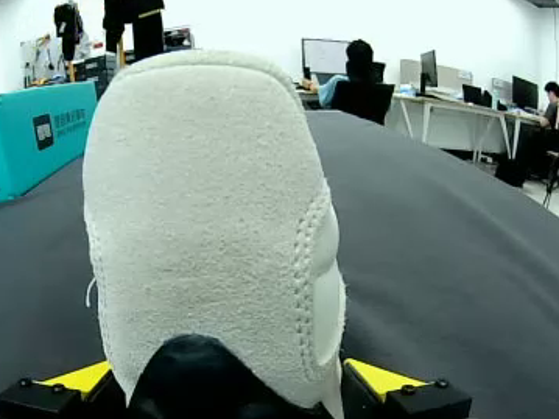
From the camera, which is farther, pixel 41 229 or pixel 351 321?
pixel 41 229

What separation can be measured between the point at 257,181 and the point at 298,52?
3.338 m

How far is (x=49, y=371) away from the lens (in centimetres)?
11.6

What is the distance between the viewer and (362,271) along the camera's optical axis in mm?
203

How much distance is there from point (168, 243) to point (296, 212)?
30mm

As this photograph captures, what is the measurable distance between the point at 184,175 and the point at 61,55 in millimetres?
3732

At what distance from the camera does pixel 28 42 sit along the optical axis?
246.6 cm

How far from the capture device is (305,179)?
0.077 m

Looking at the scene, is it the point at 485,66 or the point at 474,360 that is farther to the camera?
the point at 485,66

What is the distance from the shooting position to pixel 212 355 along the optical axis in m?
0.069

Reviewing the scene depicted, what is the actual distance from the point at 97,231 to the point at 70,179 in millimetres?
438

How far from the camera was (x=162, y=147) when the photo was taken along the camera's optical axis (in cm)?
7.1

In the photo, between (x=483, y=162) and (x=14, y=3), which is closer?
(x=14, y=3)

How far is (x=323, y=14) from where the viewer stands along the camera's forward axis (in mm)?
2922

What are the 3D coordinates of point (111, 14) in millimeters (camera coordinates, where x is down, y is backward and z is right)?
(-1307, -1663, -1026)

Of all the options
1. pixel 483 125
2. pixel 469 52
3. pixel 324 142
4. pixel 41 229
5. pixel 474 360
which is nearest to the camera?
pixel 474 360

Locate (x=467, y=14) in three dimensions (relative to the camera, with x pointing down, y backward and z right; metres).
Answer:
(-2.467, -3.094, 2.433)

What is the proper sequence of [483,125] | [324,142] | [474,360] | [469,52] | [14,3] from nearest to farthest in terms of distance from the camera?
1. [474,360]
2. [324,142]
3. [14,3]
4. [469,52]
5. [483,125]

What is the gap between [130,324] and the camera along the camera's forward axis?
0.233ft

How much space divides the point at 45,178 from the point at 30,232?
24.5 cm

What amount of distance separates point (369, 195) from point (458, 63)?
4091 mm

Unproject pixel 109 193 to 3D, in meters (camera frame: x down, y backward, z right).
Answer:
(-0.004, -0.071, -0.040)

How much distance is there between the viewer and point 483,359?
12.8 centimetres
